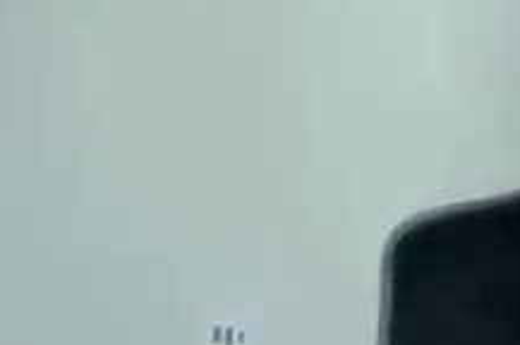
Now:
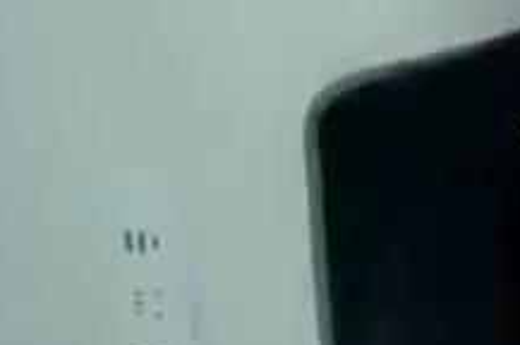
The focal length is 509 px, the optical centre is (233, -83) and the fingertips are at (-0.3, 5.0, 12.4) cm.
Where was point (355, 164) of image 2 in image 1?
[425, 288]
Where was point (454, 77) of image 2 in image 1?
[514, 219]
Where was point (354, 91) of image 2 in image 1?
[430, 226]
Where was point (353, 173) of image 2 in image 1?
[420, 291]
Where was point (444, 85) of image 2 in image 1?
[506, 226]
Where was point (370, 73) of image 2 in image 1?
[442, 212]
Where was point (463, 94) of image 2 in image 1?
[517, 231]
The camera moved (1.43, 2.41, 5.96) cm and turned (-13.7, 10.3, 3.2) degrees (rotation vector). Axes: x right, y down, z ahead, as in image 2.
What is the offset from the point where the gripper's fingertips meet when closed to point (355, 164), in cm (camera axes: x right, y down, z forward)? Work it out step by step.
Same point in image 1: (425, 288)
Lens distortion: too large to triangulate
Depth by eye ≈ 21.8 cm
Right of the camera ≈ 5.8 cm
Down from the camera ≈ 11.8 cm
From the fingertips = (right, down, depth) - fingertips = (5.8, 11.8, 21.8) - (-0.3, 5.0, 12.4) = (6.1, 6.8, 9.4) cm
Between the fingers? no
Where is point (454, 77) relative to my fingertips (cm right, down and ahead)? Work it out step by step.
Same point in image 1: (514, 219)
Lens distortion: too large to triangulate
Depth by eye ≈ 21.8 cm
Right of the camera ≈ 10.5 cm
Down from the camera ≈ 7.6 cm
From the fingertips = (right, down, depth) - fingertips = (10.5, 7.6, 21.8) - (-0.3, 5.0, 12.4) = (10.8, 2.6, 9.4) cm
Between the fingers? no
